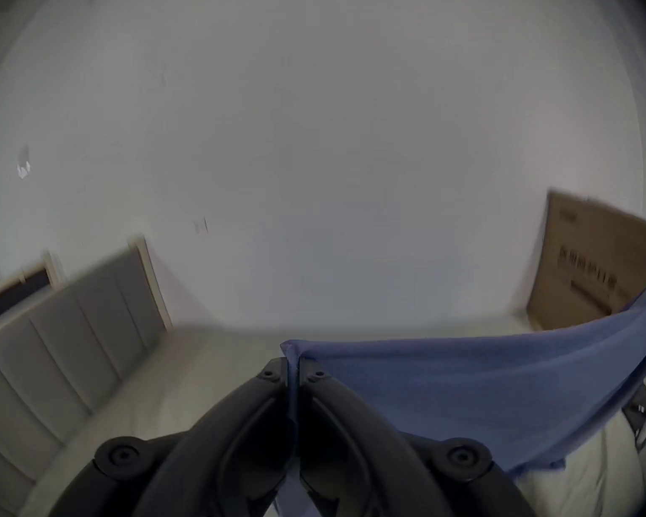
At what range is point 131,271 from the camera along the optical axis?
2.090 feet

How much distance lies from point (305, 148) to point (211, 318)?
69.2 centimetres

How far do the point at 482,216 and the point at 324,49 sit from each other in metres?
0.691

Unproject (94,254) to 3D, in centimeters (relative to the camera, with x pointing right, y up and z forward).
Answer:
(-104.7, 1.5, 76.1)

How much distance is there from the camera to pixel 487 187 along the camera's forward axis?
2.069ft

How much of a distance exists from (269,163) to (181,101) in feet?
1.229

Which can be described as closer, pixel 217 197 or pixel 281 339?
pixel 217 197

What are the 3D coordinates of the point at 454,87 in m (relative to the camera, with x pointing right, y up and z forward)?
(0.409, 0.498, 0.529)

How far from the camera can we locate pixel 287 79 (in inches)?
21.59

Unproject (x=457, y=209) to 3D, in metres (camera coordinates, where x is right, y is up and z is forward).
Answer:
(0.418, 0.146, 0.662)

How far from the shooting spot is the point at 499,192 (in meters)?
0.632

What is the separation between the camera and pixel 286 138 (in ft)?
2.006

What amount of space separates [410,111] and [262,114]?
16.47 inches

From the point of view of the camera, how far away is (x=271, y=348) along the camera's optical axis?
2.295 feet

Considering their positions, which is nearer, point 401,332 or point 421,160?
point 421,160

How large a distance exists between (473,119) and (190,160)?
88.7cm

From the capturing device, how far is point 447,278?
0.740 metres

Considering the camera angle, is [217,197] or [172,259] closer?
[217,197]

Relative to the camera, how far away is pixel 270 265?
0.745 metres

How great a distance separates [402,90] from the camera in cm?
54.8

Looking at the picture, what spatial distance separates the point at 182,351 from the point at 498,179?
117.2 centimetres
